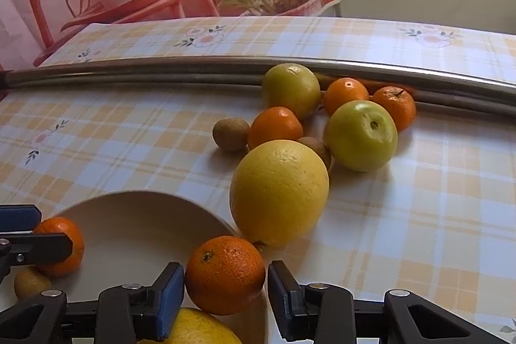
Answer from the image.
[request] Suppose the orange located at x=224, y=271 is dragged straight away from the green apple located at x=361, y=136. Which way does it move in the camera's view, left or right?
[reply] Left.
[request] Suppose the orange located at x=224, y=271 and the green apple switched positions. On which side of the green apple would the orange located at x=224, y=271 then be, left or right?
[reply] Right.
[request] Sliding a ruler held flat across the picture from its top edge downward, which of the orange located at x=224, y=271 or the green apple does the ruler reach first?
[reply] The green apple.
